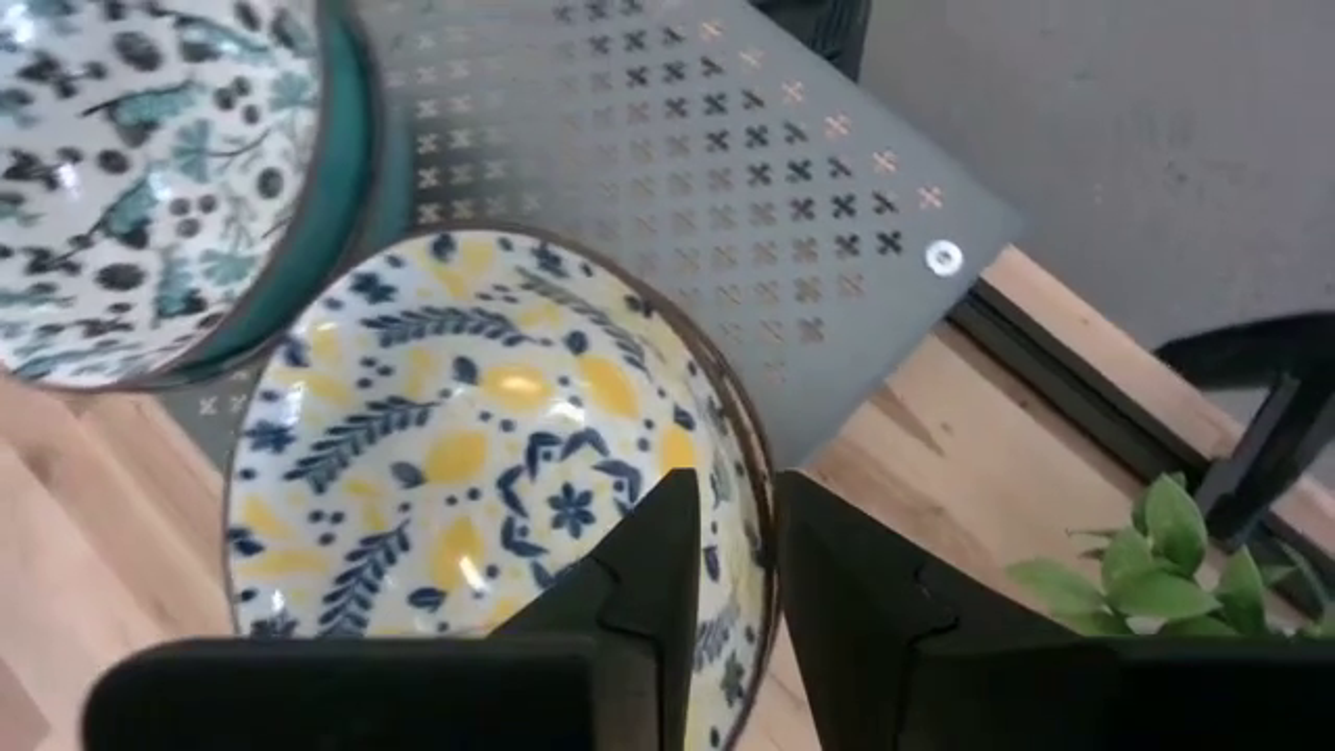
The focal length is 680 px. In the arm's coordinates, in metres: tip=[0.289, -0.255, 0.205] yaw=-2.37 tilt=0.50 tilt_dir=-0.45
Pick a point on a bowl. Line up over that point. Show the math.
Bowl: at (489, 395)
Where the gripper would land: (761, 478)
Offset right in the picture: about -0.055 m
Offset up in the picture: about 0.019 m
Picture right, in the arm's axes = (cos(yaw), sin(yaw)) = (cos(-2.37), sin(-2.37)) = (-0.717, -0.697)
Picture up, in the arm's axes = (-sin(yaw), cos(yaw)) = (0.697, -0.717)
Move = offset right * picture right + offset up * picture up = -0.055 * (-0.717, -0.697) + 0.019 * (0.697, -0.717) = (0.053, 0.025) m
Target = tip + move = (0.289, -0.255) + (0.053, 0.025) = (0.342, -0.230) m
Distance to move = sqrt(0.053^2 + 0.025^2) = 0.059 m
Lined up before the move (within 0.02 m)? 0.059 >= 0.02, so no
